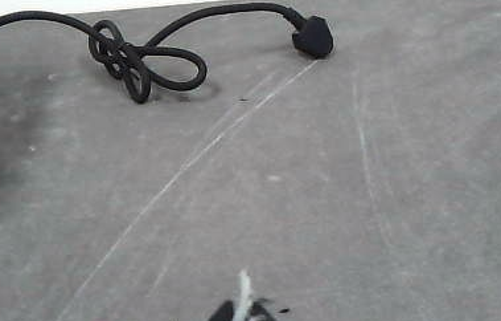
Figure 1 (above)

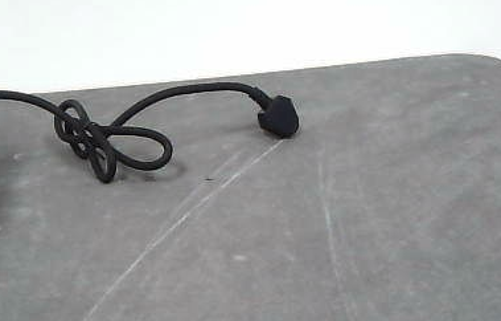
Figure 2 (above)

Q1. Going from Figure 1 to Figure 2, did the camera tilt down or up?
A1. Up

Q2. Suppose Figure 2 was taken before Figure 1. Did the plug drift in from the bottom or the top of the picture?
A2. The bottom

